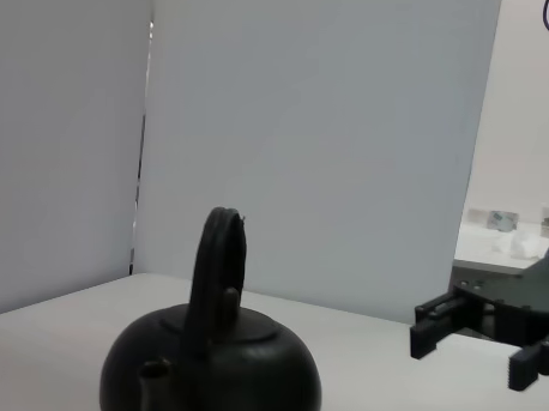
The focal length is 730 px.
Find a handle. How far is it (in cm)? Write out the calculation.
Pixel: (219, 269)
Edges: (204, 353), (231, 210)
Size in pixels = √((231 − 204)² + (353 − 210)²) = 146 px
Physical size ≈ 8.5 cm
Depth = focal length × physical size / size in pixels = 730 × 8.5 / 146 = 42.5 cm
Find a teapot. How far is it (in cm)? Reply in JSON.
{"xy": [211, 390], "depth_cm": 38.7}
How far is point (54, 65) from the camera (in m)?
0.719
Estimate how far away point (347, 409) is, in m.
0.557
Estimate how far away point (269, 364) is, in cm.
40.8
